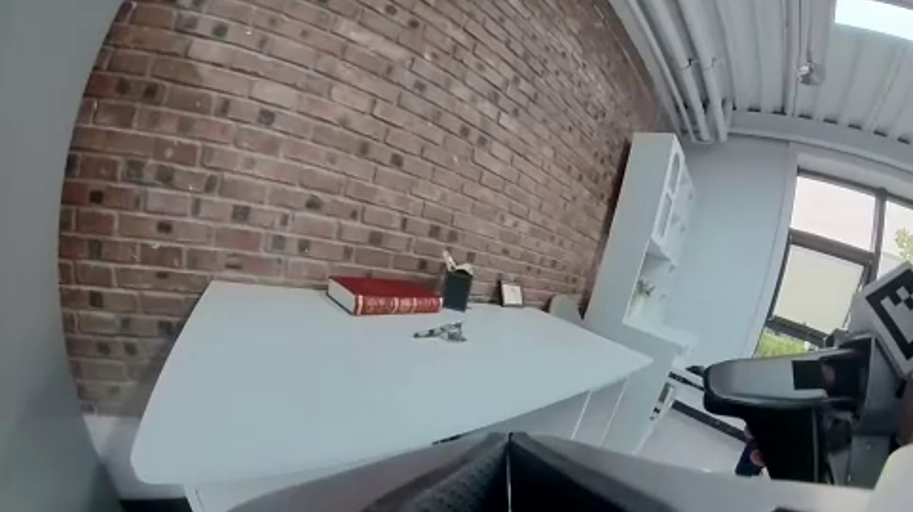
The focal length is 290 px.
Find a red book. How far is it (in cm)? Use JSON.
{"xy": [369, 298], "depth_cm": 61.1}
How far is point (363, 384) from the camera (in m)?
0.369
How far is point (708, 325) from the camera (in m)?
2.173
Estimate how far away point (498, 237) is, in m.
1.108
